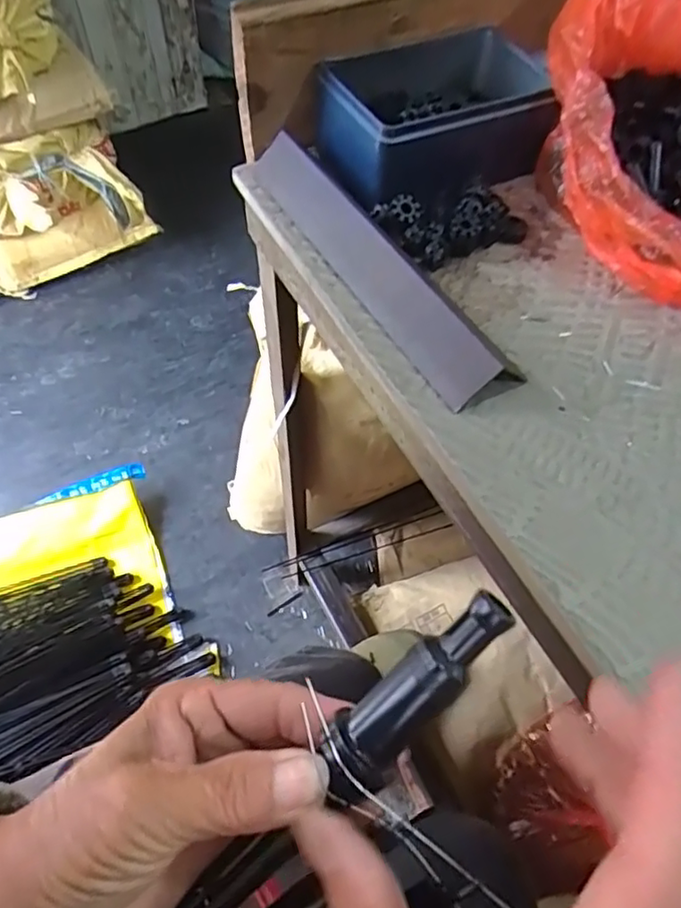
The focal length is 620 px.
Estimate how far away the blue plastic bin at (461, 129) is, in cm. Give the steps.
Edge pixels: (315, 118), (557, 118)
Real size: about 16.9 cm
Size in the image = 557 - 315 = 242 px
Distance from the camera = focal length * real size / size in the image = 620 * 16.9 / 242 = 43.3 cm
